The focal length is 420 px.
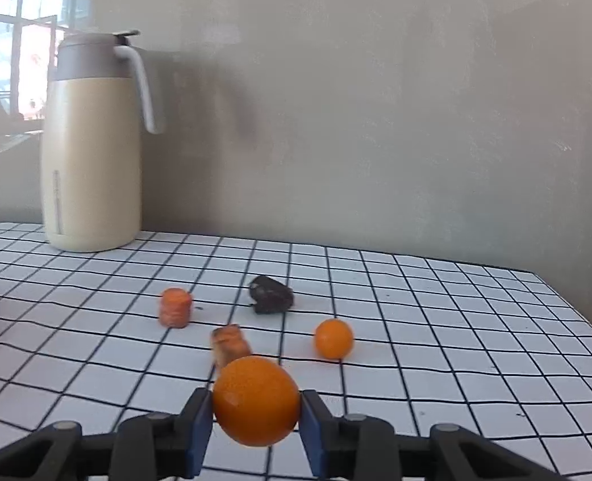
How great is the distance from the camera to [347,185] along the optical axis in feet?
1.974

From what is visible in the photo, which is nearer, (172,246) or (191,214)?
(172,246)

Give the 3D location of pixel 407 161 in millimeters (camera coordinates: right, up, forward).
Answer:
(160, 116, 590)

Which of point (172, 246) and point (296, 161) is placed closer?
point (172, 246)

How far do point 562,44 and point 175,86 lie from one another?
60.1cm

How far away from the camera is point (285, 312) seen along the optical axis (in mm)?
391

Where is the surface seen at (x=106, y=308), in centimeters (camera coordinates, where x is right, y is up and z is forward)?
(-17.4, -6.0, 36.0)

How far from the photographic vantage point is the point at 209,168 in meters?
0.597

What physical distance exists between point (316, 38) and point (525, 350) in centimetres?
46.6

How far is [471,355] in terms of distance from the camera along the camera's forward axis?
0.347 metres

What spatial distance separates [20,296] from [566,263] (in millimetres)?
789

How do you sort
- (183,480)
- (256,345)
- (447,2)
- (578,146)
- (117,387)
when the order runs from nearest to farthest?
(183,480)
(117,387)
(256,345)
(447,2)
(578,146)

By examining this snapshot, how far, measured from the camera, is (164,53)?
1.807ft

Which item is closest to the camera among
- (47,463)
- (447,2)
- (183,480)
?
(47,463)

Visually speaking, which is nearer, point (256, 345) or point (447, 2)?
point (256, 345)

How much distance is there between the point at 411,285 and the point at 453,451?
1.392 feet

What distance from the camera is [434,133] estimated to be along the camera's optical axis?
0.578 metres

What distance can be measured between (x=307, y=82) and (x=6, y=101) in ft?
1.615

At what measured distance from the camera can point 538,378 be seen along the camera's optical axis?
31.8cm

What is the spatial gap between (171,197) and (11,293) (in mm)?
292

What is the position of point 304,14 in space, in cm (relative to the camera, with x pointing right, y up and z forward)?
(1.8, 31.8, 53.5)

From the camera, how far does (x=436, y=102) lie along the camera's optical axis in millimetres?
565

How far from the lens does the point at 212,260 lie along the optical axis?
498 mm
